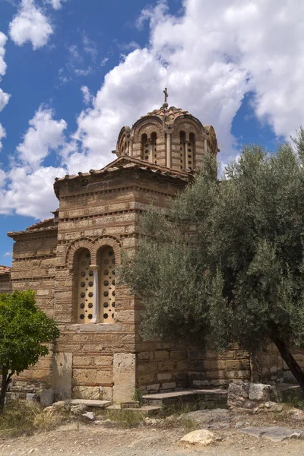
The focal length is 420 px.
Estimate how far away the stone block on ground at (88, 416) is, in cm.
838.7
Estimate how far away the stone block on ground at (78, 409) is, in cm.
875.8
